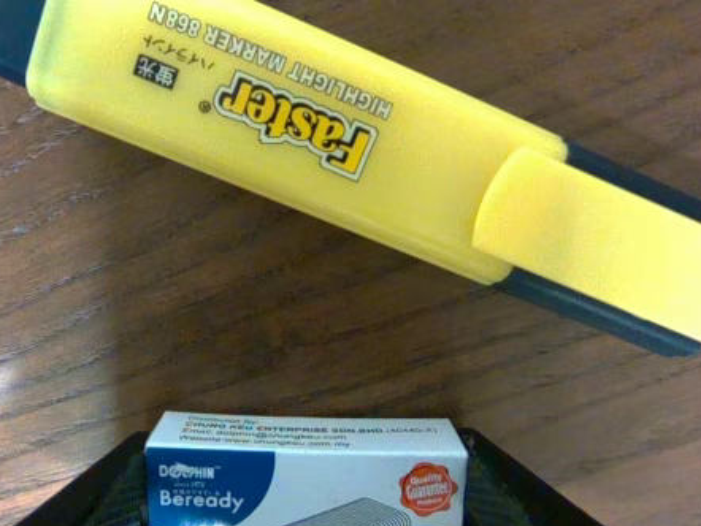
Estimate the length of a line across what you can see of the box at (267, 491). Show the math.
Real span ~ 5.0 cm
Opposite edges: (148, 491), (463, 491)
Span in the image = 463 - 148 = 315 px
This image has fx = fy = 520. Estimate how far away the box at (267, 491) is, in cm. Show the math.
Distance from the camera = focal length * real span / span in the image = 520 * 5.0 / 315 = 8.3 cm
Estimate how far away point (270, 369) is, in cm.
9.4
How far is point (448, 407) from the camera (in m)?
0.095
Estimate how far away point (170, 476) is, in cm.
8.0
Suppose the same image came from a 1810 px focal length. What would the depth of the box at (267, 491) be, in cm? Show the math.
Distance from the camera = focal length * real span / span in the image = 1810 * 5.0 / 315 = 28.7 cm
